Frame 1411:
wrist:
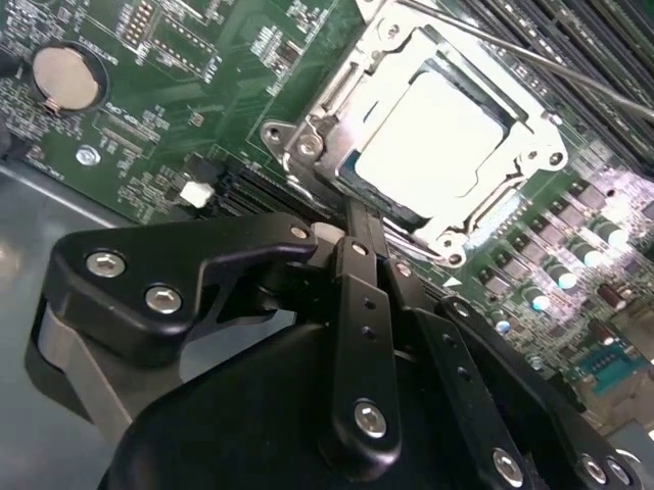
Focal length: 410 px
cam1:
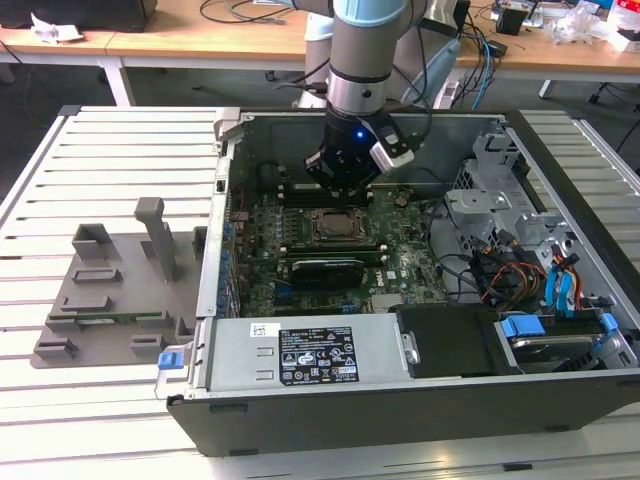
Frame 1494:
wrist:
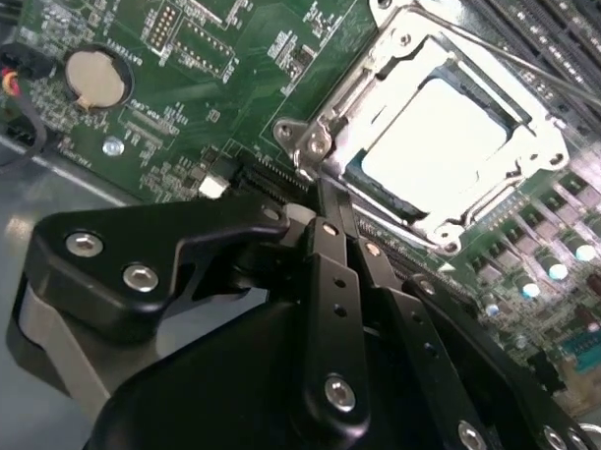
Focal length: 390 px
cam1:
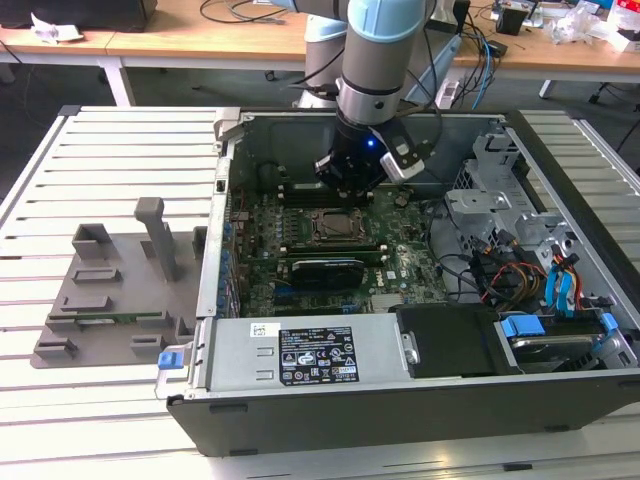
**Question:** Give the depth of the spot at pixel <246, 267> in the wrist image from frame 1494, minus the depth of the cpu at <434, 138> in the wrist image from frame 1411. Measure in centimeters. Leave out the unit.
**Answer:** -3.8

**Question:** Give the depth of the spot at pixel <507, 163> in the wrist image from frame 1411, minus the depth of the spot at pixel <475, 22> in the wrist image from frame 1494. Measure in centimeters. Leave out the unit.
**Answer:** 2.2

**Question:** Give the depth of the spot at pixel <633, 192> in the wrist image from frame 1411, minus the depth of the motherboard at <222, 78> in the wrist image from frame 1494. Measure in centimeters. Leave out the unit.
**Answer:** 2.6

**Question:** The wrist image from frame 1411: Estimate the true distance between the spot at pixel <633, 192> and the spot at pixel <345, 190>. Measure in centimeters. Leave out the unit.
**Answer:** 12.3

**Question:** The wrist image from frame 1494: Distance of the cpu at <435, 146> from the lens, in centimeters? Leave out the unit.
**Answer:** 14.8

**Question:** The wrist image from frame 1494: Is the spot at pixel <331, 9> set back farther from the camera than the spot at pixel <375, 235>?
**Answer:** No.

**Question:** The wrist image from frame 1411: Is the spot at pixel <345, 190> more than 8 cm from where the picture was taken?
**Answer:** Yes.

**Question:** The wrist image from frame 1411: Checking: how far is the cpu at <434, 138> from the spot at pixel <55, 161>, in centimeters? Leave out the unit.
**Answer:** 14.3

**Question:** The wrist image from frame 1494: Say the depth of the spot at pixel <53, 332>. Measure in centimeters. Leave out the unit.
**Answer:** 6.9

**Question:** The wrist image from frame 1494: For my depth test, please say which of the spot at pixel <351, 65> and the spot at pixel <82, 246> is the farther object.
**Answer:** spot at pixel <351, 65>

